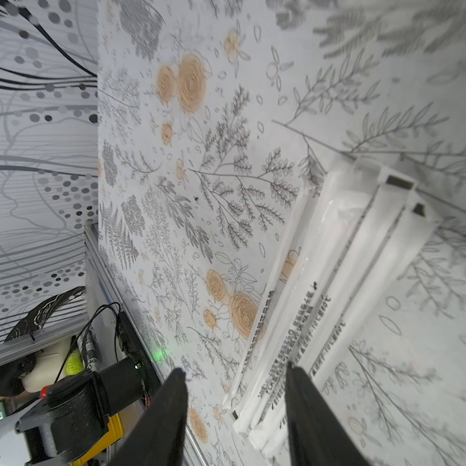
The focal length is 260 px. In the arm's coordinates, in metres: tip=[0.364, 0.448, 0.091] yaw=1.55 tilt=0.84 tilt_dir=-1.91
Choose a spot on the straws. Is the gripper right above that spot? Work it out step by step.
Straws: at (332, 262)
Spot straight below the gripper: (337, 309)
Error right in the picture ≈ -0.005 m
Error up in the picture ≈ 0.025 m
Picture right, in the arm's axes = (cos(yaw), sin(yaw)) = (cos(1.55), sin(1.55)) = (0.021, 1.000)
Picture up, in the arm's axes = (-sin(yaw), cos(yaw)) = (-1.000, 0.021)
Move = error right × picture right + error up × picture up = -0.005 × (0.021, 1.000) + 0.025 × (-1.000, 0.021) = (-0.025, -0.004) m
Goal = tip + move = (0.364, 0.448) + (-0.025, -0.004) = (0.339, 0.444) m
Distance to move = √((-0.025)² + (-0.004)²) = 0.025 m
Lined up (within 0.02 m)? 0.025 ≥ 0.02, so no
